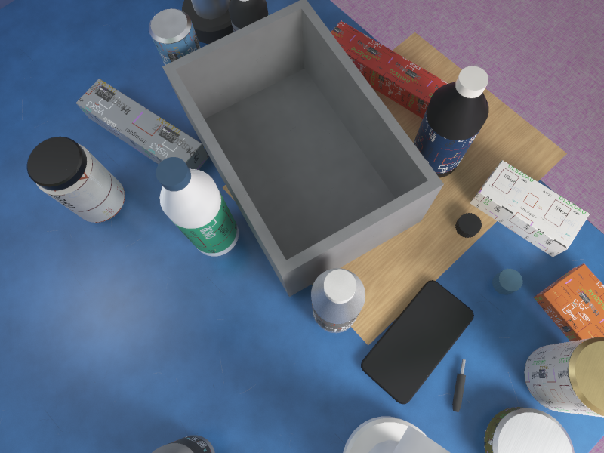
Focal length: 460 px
> I'm wondering how far the surface at [14, 13] is from the bottle at pixel [453, 121]. In centimeters, please. Tell me briefly.
Approximately 71.8 cm.
> Is the bottle at pixel [453, 121] further back in the scene than the surface at [14, 13]? Answer yes or no.
no
> What's the camera's distance to the box at pixel [530, 209] (centimeters)? Answer in a sentence.
I'd estimate 56.7 cm.
> quick q: the phone at pixel [417, 341] under 28 cm from the cam? Answer yes or no.
no
> Does the surface at [595, 369] sit beyond the 80 cm mark from the camera? Answer yes or no.
no
> Compute the depth of the surface at [543, 228] in camera coordinates. In centimeters, please. Tell me briefly.
55.9 cm, roughly.
> I need the actual distance from the phone at pixel [417, 341] to the surface at [115, 104], not the on-screen one. In centimeters, please. Tell me briefly.
Estimated: 50.9 cm.
> Between the surface at [349, 211] and the box at pixel [530, 209], how far is it (centimeters)? Tell me briefly.
Just about 22.4 cm.
